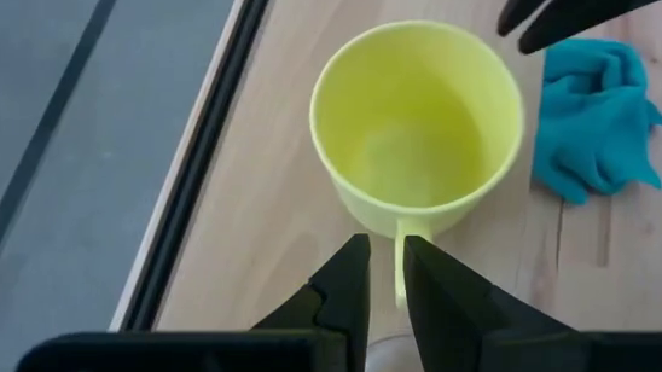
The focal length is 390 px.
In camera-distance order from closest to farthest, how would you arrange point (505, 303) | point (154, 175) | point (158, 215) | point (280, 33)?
point (505, 303), point (280, 33), point (158, 215), point (154, 175)

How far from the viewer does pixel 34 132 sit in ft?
4.890

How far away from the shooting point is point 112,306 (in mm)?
1262

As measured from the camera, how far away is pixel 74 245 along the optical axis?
134.0cm

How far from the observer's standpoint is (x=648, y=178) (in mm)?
332

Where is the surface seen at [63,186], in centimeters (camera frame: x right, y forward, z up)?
(-93.8, 141.0, -0.2)

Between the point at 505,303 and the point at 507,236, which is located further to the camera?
the point at 507,236

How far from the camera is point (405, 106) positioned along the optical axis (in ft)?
0.670

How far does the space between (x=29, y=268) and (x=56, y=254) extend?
98 millimetres

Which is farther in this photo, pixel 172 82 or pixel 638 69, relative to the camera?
pixel 172 82

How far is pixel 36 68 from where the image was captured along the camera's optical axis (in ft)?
5.153

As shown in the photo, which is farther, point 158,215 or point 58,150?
point 58,150

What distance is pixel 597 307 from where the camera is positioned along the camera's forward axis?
1.095 feet

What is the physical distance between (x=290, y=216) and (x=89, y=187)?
140.6cm

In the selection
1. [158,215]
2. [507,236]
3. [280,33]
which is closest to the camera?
[507,236]

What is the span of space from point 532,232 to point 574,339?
1.198 feet

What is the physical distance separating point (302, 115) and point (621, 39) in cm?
37.8

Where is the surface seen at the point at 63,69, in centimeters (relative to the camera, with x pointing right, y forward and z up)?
(-103.6, 155.2, 45.2)

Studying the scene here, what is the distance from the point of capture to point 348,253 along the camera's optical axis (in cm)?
9.1

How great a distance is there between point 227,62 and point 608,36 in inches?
16.50

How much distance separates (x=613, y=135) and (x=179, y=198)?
0.424 meters

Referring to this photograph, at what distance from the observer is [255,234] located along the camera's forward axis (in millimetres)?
244

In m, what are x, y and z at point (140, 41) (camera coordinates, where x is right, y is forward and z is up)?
(-0.736, 1.540, 0.560)
